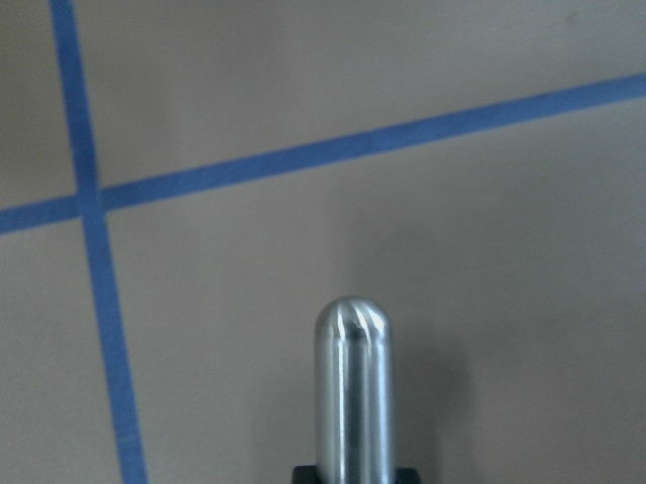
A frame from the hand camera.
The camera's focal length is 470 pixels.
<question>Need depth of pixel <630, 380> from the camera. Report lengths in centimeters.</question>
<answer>18.4</answer>
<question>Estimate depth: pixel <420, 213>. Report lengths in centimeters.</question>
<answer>19.0</answer>
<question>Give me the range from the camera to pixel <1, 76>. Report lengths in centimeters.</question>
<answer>19.6</answer>
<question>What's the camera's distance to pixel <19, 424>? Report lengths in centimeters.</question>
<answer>18.5</answer>
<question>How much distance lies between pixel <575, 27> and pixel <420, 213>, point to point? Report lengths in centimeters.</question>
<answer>10.2</answer>
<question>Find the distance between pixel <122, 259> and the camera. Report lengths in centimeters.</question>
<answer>19.0</answer>
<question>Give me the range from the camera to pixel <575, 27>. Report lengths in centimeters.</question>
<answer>19.4</answer>
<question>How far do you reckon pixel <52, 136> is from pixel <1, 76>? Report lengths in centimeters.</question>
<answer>3.5</answer>
